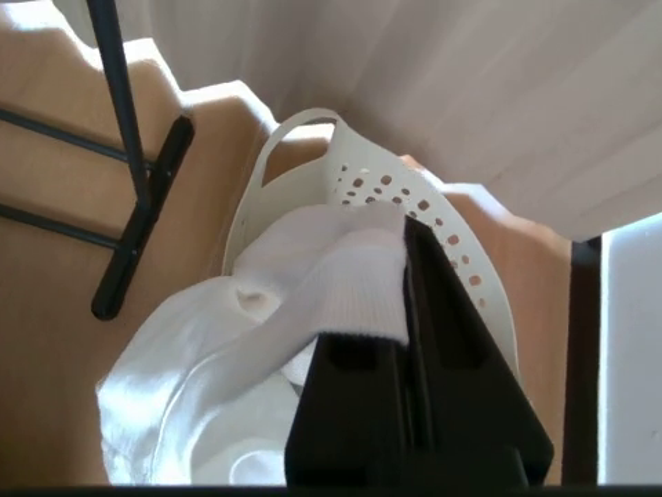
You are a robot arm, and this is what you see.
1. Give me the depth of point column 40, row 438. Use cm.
Roughly 69.8 cm
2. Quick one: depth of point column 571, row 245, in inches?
Roughly 44.1 in
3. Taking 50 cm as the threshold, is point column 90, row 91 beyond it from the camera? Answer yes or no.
Yes
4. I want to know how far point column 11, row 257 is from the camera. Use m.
Roughly 0.760 m
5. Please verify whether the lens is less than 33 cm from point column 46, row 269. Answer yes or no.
No
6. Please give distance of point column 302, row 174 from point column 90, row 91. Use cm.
Roughly 53.0 cm
